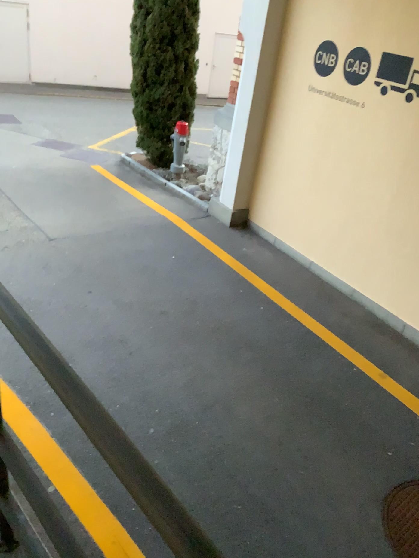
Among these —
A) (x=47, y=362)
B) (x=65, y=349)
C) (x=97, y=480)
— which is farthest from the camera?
(x=65, y=349)

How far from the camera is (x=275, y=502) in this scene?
271 cm

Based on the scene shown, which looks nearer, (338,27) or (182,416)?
(182,416)

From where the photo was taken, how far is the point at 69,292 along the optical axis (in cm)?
421

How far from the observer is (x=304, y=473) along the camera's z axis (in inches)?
115

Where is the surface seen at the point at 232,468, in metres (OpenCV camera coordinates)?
(0.13, 1.12, 2.86)

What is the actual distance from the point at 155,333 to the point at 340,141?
262cm

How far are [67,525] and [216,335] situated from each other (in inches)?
118

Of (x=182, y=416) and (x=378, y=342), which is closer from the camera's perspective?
(x=182, y=416)

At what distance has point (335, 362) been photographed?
389 centimetres

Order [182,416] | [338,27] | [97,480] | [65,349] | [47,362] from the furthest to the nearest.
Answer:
[338,27] > [65,349] > [182,416] > [97,480] > [47,362]

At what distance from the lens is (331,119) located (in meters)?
4.78

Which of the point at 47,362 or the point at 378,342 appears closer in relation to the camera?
the point at 47,362

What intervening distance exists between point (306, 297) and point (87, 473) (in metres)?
2.77

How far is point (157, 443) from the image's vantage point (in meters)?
2.93

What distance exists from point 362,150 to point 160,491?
14.5ft

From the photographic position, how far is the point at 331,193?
488 cm

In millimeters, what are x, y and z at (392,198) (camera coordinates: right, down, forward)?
(1640, -724, 4303)

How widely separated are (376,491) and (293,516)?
0.58 meters

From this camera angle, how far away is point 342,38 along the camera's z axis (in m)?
4.51

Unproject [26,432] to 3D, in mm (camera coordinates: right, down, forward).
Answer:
(-442, 372, 1174)

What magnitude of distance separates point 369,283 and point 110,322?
251cm

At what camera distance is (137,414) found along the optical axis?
10.2 ft
